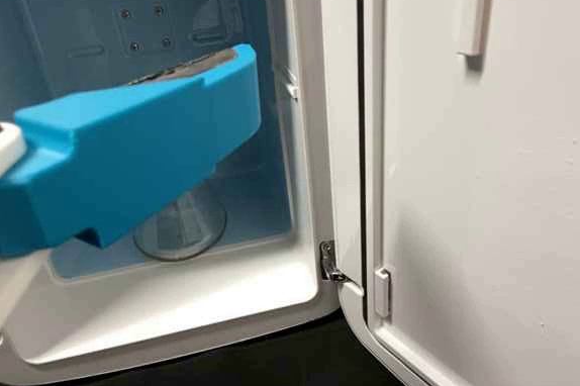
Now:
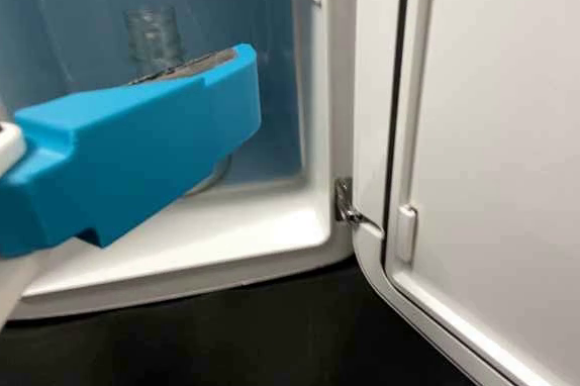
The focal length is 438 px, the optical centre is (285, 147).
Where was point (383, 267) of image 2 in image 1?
[366, 322]
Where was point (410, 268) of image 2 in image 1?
[389, 322]
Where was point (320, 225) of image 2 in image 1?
[310, 281]
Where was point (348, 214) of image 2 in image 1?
[332, 274]
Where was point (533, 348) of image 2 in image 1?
out of view
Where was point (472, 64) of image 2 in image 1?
[419, 153]
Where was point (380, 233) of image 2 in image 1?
[361, 291]
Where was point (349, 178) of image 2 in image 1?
[331, 240]
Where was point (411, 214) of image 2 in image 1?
[385, 276]
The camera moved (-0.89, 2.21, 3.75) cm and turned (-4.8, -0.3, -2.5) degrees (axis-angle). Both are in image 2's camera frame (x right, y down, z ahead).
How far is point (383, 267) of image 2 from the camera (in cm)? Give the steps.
In image 1: (366, 322)
Lens distortion: small
With the camera's turn undone = (366, 322) rotated by (4.8, 0.3, 2.5) degrees = (359, 284)
Parallax in x = 359 - 383 = -24 px
Pixels from centre = 359 - 285 = 74 px
Depth = (focal length × move right - pixels from centre × move ahead) / parallax = (438 × (-0.89) - 74 × 3.75) / (-24) = (-389.82 - 277.5) / (-24) = -667.32 / (-24) = 27.8 cm
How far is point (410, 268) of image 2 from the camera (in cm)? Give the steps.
In image 1: (389, 322)
Lens distortion: small
With the camera's turn undone = (389, 322) rotated by (4.8, 0.3, 2.5) degrees = (382, 285)
Parallax in x = 382 - 410 = -28 px
Pixels from centre = 382 - 285 = 97 px
Depth = (focal length × move right - pixels from centre × move ahead) / parallax = (438 × (-0.89) - 97 × 3.75) / (-28) = (-389.82 - 363.75) / (-28) = -753.57 / (-28) = 26.9 cm
